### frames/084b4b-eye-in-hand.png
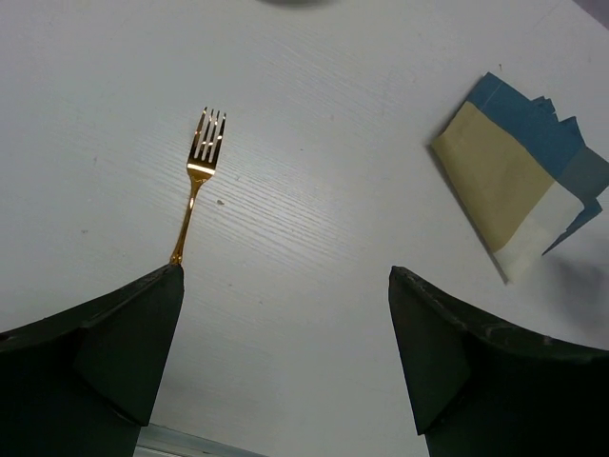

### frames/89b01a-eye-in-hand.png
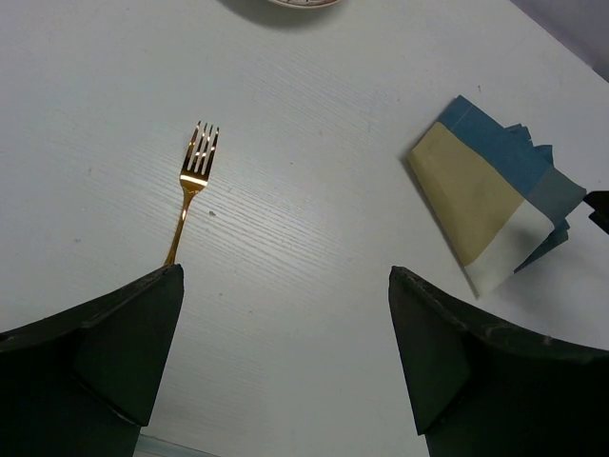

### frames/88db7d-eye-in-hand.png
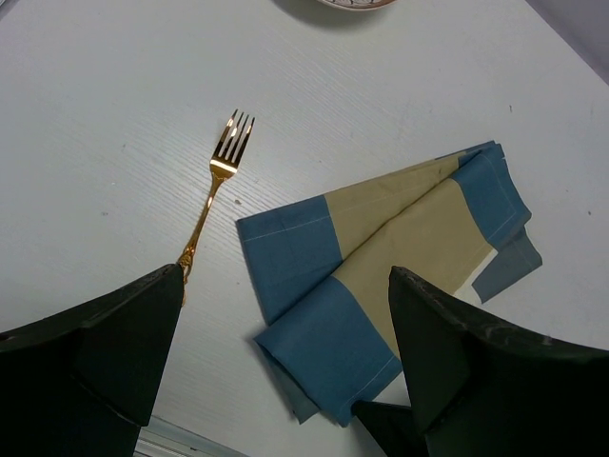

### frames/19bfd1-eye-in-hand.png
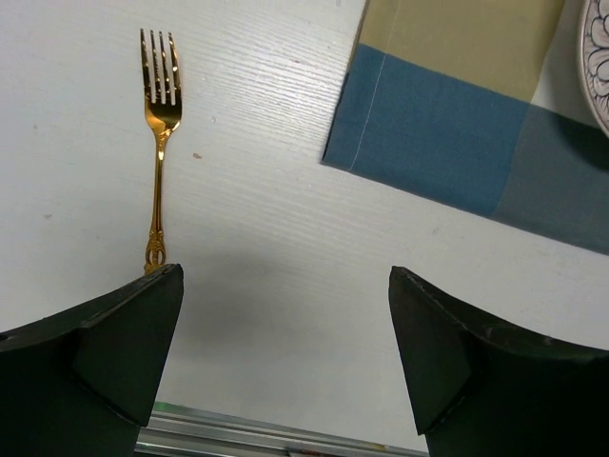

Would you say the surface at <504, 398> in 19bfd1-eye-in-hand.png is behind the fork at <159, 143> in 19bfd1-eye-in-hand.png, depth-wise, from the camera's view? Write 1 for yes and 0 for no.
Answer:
0
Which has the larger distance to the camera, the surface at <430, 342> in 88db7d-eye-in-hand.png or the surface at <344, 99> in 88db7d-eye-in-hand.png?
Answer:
surface at <344, 99> in 88db7d-eye-in-hand.png
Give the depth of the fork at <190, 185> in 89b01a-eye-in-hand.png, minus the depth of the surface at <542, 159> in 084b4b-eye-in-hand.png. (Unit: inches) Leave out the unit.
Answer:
-3.5
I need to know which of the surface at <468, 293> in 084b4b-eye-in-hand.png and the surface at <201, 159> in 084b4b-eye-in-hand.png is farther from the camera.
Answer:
surface at <468, 293> in 084b4b-eye-in-hand.png
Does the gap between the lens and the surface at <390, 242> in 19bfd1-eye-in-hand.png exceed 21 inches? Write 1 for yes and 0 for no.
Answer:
0
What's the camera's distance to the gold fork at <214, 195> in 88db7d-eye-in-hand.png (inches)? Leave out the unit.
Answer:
14.3
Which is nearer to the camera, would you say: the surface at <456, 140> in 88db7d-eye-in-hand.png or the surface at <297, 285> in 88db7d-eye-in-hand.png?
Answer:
surface at <297, 285> in 88db7d-eye-in-hand.png
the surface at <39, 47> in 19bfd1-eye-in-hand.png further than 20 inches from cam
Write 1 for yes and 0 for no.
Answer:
0
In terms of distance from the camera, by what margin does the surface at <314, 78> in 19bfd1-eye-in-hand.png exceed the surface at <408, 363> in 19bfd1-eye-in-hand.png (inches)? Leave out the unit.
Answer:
6.1
